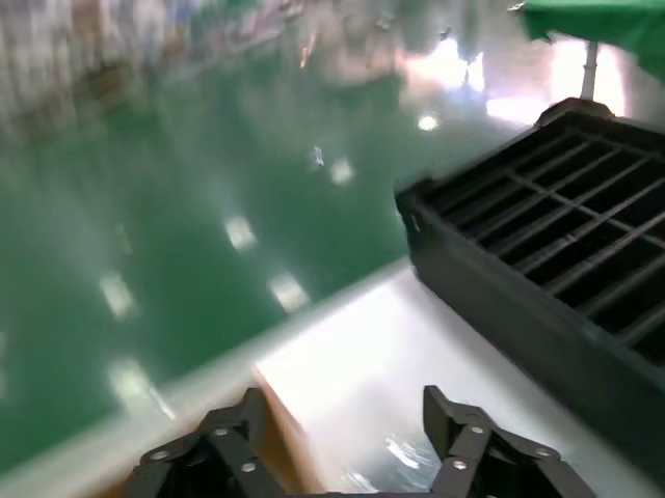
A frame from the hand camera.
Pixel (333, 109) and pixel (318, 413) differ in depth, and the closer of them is pixel (318, 413).
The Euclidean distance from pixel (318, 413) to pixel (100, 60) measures 649 cm.
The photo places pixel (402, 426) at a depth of 47 cm.
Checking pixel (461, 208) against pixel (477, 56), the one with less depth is pixel (461, 208).
